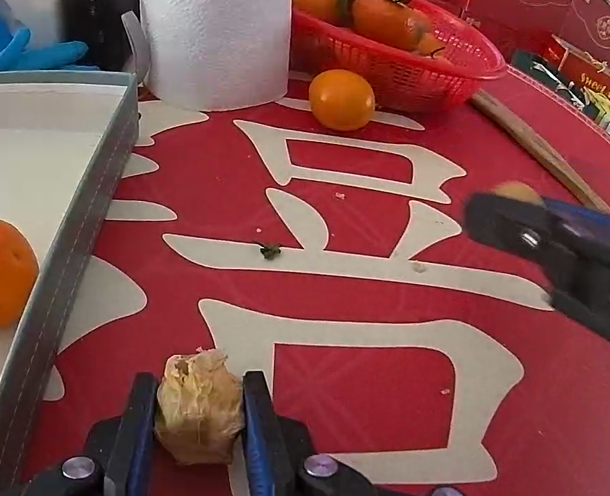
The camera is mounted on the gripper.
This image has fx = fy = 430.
[request] Of the two, point (462, 125) and point (51, 40), which is closest to the camera?
[reply] point (51, 40)
[request] Checking: how far is point (493, 262) from my camera right now in cm?
[reply] around 19.6 cm
[request] the depth at point (390, 7) in cm?
[reply] around 22.2 cm
[request] What's the camera's distance to point (209, 180) in cm?
[reply] around 18.7 cm
[request] Do you think point (92, 213) or point (267, 151) is closer to the camera?
[reply] point (92, 213)
